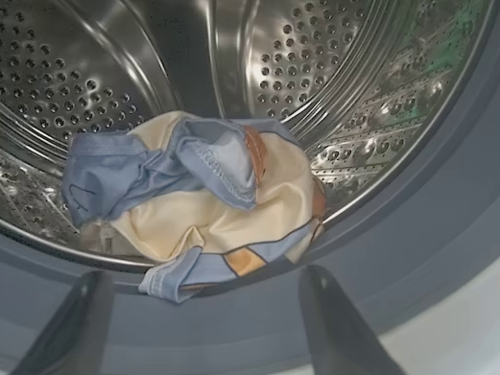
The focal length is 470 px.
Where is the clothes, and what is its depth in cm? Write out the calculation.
Position in the image: (199, 194)
Edge pixels: (82, 229), (312, 173)
Span in the image = sqrt((312 - 82)^2 + (229 - 173)^2) = 237 px
Actual span ≈ 13.4 cm
Distance = focal length * actual span / span in the image = 470 * 13.4 / 237 = 26.6 cm
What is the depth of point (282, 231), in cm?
24.4
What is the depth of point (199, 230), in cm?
25.4
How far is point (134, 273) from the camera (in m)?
0.261
